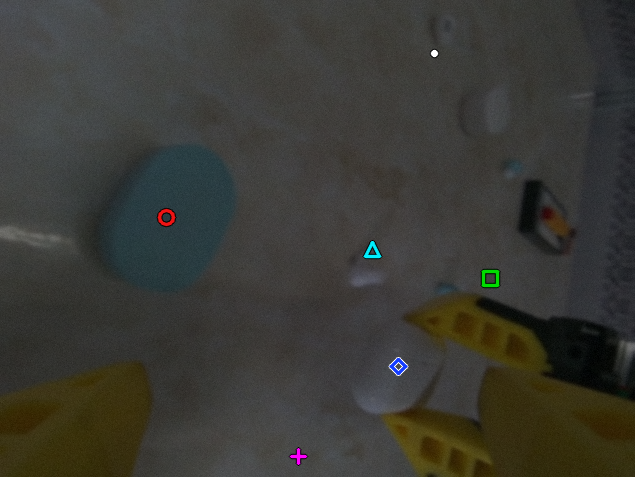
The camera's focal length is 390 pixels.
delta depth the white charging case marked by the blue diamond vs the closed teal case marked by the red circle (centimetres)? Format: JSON {"answer_cm": 3.3}
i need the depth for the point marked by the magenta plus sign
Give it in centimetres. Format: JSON {"answer_cm": 23.6}
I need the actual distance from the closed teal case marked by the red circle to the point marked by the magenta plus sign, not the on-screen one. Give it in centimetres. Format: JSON {"answer_cm": 17.4}
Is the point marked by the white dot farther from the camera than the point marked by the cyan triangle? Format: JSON {"answer": true}
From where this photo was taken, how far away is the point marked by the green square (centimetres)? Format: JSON {"answer_cm": 43.5}
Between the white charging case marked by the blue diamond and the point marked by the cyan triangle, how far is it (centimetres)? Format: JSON {"answer_cm": 10.6}
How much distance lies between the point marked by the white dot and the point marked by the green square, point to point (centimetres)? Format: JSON {"answer_cm": 24.7}
